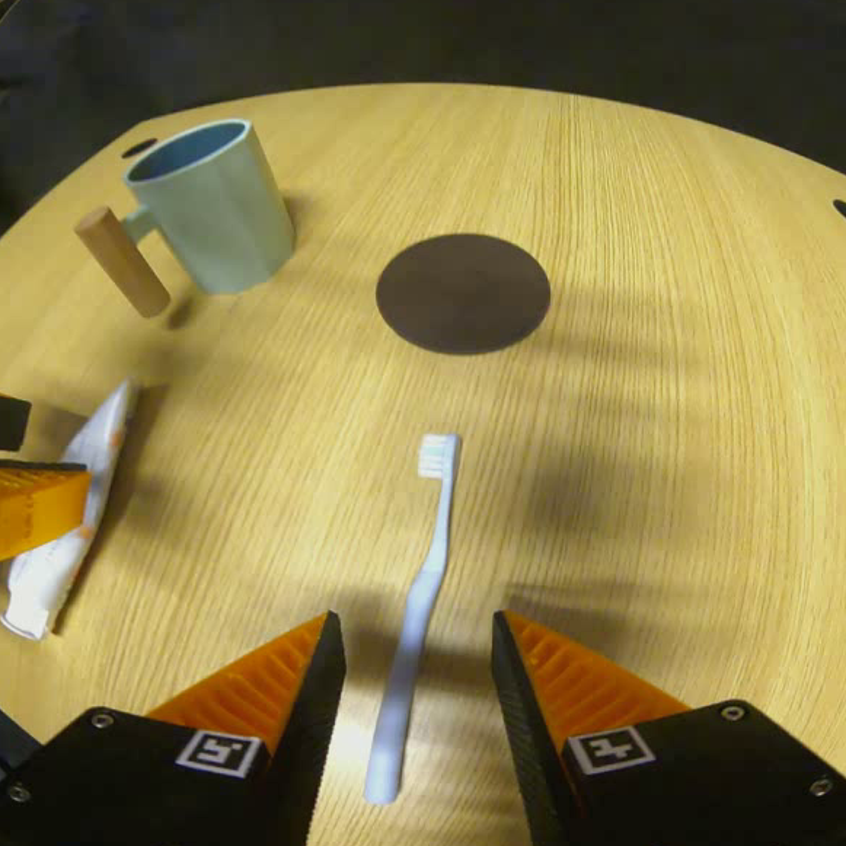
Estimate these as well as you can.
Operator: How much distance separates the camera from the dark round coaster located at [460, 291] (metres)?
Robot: 0.242 metres.
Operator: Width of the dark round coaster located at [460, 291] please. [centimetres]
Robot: 9.5 centimetres
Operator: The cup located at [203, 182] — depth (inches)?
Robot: That's 7.1 inches.
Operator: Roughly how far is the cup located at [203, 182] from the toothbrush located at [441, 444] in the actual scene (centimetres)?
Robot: Best guess: 18.4 centimetres.
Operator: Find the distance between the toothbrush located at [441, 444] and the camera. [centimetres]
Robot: Somewhere near 20.2 centimetres.
